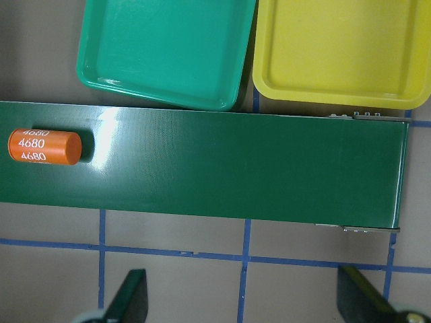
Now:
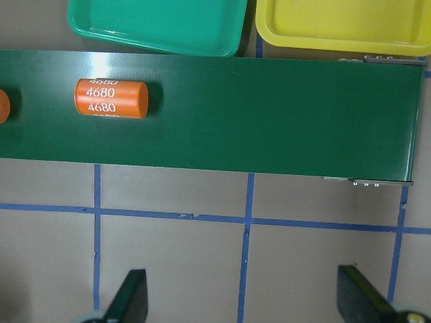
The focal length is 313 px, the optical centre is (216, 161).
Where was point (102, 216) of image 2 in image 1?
[106, 253]
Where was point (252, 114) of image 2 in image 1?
[249, 166]
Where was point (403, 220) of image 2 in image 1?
[392, 259]
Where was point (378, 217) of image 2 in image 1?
[369, 256]
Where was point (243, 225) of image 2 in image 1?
[241, 262]
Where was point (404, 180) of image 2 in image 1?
[391, 227]
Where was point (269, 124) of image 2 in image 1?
[264, 175]
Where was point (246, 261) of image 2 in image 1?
[243, 297]
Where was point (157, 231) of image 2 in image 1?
[158, 268]
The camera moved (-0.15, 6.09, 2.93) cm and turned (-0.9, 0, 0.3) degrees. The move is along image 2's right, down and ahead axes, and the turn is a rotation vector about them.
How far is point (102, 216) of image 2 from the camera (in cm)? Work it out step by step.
Same point in image 1: (106, 253)
Lens distortion: small
Without the rotation = (106, 253) rotated by (0.9, 0, -0.3) degrees = (107, 248)
Disparity in y = 248 - 216 = 32 px
Pixels from centre = 248 - 161 = 87 px
Depth = (focal length × move down - pixels from centre × move ahead) / disparity = (313 × 6.09 - 87 × 2.93) / 32 = (1906.17 - 254.91) / 32 = 1651.26 / 32 = 51.6 cm
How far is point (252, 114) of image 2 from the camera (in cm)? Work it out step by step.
Same point in image 1: (249, 166)
Lens distortion: small
Without the rotation = (249, 166) rotated by (0.9, 0, -0.3) degrees = (249, 161)
Disparity in y = 161 - 114 = 47 px
Pixels from centre = 161 - 161 = 0 px
Depth = (focal length × move down - pixels from centre × move ahead) / disparity = (313 × 6.09 - 0 × 2.93) / 47 = (1906.17 - 0) / 47 = 1906.17 / 47 = 40.6 cm
